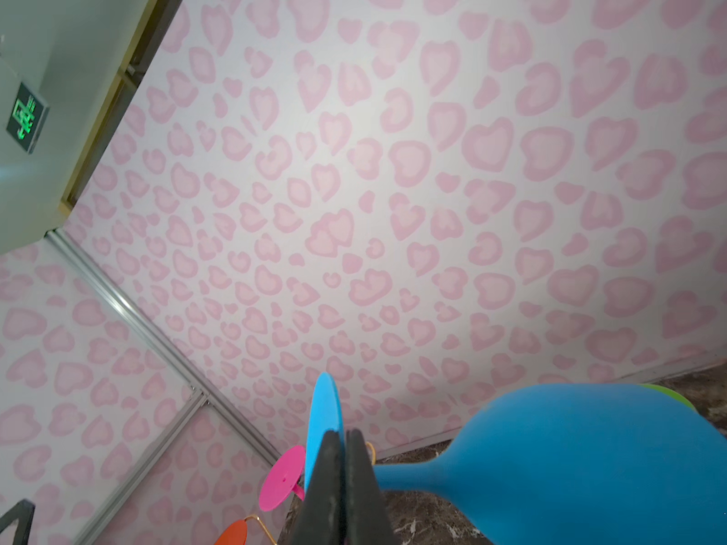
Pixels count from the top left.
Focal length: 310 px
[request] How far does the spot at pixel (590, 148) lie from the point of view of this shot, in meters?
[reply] Approximately 0.460 m.
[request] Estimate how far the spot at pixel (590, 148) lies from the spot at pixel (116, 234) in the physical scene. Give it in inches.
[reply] Roughly 38.3 in.
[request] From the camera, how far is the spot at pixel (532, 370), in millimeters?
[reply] I'd estimate 625 mm.
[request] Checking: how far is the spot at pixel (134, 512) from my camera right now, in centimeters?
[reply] 63.4 cm from the camera.
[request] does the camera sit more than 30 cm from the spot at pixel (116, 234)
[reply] Yep.
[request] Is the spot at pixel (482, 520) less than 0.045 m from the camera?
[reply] Nope.
